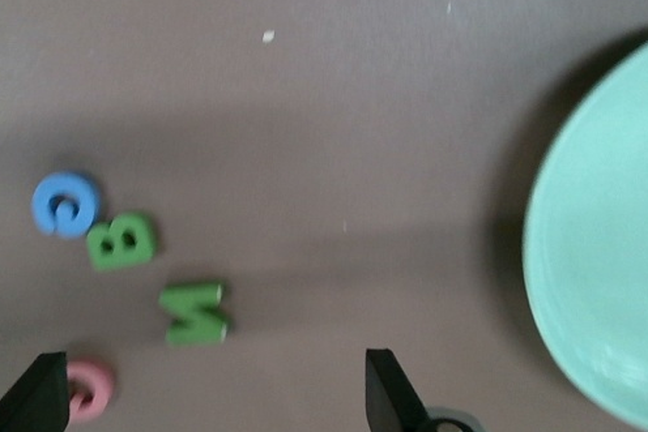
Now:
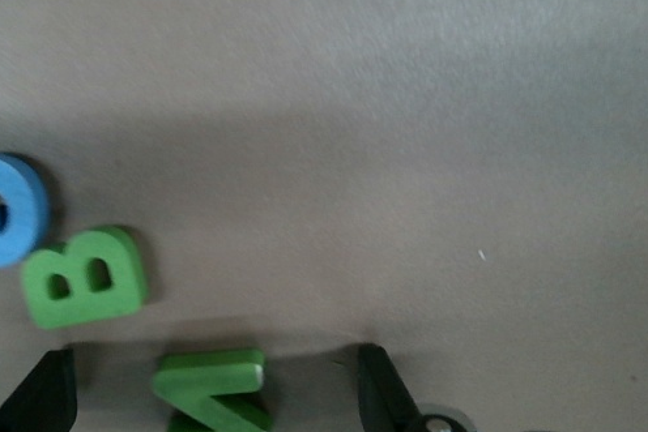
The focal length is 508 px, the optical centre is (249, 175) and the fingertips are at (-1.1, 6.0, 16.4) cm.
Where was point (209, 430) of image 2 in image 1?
[191, 328]
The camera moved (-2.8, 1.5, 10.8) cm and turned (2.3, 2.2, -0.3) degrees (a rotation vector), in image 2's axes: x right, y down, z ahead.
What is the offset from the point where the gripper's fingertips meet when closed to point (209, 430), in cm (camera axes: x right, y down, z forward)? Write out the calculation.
In image 1: (191, 328)
Lens distortion: small
Corrected for the turn = (191, 328) rotated by (-2.3, -2.2, 0.3) degrees = (169, 351)
Disparity in y = 351 − 430 = -79 px
Pixels from centre = 351 − 175 = 176 px
Depth = (focal length × move down − pixels from centre × move ahead) / disparity = (508 × 1.5 − 176 × 10.8) / (-79) = (762 − 1900.8) / (-79) = -1138.8 / (-79) = 14.4 cm
Right of the camera = (x − centre x) × depth / focal length = (209 − 249) × 14.4 / 508 = -1.1 cm
Down from the camera = (y − centre y) × depth / focal length = (430 − 175) × 14.4 / 508 = 7.2 cm
From the fingertips = (right, down, depth) − fingertips = (-1.1, 7.2, 14.4) − (-1.1, 6.0, 16.4) = (0.0, 1.2, -2.0) cm
If I closed now, would that point be between the fingertips? maybe
